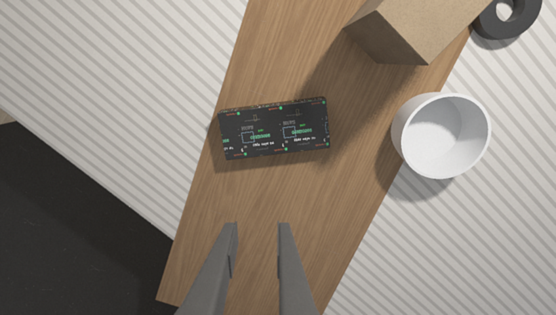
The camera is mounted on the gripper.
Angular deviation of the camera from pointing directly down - 18°
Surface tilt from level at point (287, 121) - 0°
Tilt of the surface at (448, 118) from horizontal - 0°
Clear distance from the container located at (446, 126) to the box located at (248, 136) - 8.3 centimetres
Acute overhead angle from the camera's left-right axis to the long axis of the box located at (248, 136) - 8°
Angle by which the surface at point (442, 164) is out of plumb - 6°
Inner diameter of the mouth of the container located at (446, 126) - 9.8 centimetres
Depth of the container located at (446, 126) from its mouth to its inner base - 5.0 centimetres
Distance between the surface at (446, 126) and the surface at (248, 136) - 26.5 centimetres
